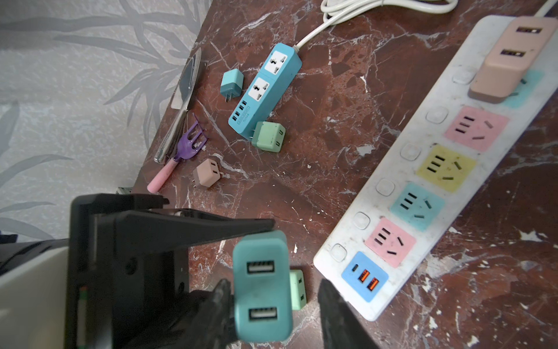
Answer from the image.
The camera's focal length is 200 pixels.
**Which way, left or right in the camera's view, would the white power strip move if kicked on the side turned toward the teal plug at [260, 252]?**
Right.

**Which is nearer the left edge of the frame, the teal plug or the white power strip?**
The teal plug.

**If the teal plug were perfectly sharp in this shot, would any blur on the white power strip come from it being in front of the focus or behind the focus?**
Behind the focus.

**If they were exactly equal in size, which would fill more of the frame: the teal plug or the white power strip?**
The teal plug.

